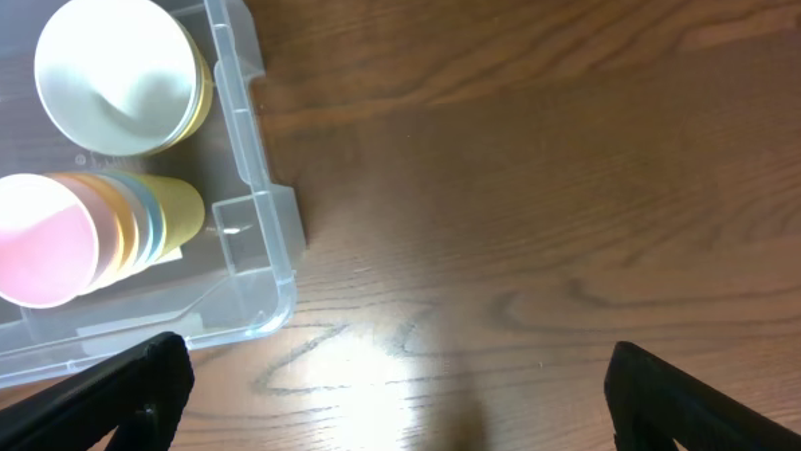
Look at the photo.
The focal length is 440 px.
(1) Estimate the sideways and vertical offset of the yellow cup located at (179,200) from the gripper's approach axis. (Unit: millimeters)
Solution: 170 millimeters to the left, then 62 millimeters down
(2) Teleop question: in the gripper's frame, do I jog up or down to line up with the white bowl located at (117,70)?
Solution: Up
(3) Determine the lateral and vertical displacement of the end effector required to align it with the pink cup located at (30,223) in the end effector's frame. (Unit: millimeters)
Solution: 206 millimeters to the left, then 35 millimeters down
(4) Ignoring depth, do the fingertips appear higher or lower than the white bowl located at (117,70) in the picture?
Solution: Lower
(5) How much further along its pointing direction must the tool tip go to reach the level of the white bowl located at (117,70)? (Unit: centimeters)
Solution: 30.5 centimeters
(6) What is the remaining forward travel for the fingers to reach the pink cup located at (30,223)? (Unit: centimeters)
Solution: 14.6 centimeters
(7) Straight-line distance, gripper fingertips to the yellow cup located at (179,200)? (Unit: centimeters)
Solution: 30.4 centimeters
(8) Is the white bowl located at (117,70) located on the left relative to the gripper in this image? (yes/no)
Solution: Yes
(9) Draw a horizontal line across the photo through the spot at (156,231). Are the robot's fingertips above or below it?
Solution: Below
